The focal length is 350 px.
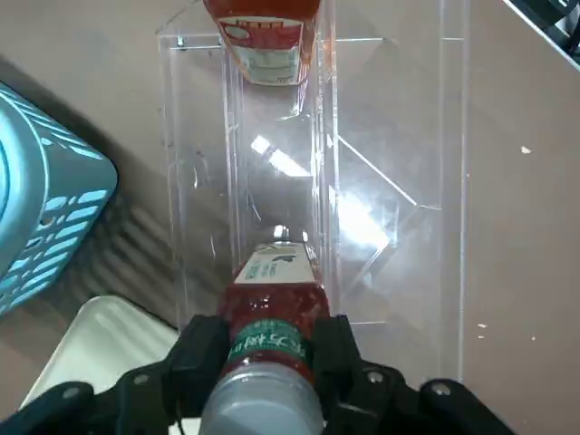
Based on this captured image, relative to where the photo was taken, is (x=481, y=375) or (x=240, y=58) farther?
(x=481, y=375)

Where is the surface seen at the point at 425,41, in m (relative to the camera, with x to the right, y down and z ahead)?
(0.137, -0.186, 0.359)

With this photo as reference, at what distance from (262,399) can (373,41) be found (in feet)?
1.19

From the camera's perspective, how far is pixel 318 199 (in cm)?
37.3

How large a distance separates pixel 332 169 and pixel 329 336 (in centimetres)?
26.4

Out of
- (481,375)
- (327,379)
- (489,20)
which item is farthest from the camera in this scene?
(481,375)

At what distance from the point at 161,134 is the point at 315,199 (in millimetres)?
176

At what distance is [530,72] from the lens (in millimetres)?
363

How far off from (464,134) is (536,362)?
0.27 metres

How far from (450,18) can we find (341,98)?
0.14 m

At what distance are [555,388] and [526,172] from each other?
0.25 meters

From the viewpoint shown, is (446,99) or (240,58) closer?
(240,58)

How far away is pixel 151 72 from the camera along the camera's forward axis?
36.0 centimetres

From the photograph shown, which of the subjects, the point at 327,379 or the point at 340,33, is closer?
the point at 327,379

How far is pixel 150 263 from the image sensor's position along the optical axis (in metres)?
0.38

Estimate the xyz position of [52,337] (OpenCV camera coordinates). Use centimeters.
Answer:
(-27.0, 13.1, 39.0)

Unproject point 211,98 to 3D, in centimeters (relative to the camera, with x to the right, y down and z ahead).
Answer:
(-8.4, -12.8, 36.3)

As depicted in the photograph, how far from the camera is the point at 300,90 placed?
14.20 inches

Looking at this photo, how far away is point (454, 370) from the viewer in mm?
395

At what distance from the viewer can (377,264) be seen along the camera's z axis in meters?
0.38

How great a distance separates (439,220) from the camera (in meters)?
0.38

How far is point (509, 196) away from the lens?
0.38 meters

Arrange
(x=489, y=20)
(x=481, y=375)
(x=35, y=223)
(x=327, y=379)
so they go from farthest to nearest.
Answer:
1. (x=481, y=375)
2. (x=489, y=20)
3. (x=35, y=223)
4. (x=327, y=379)
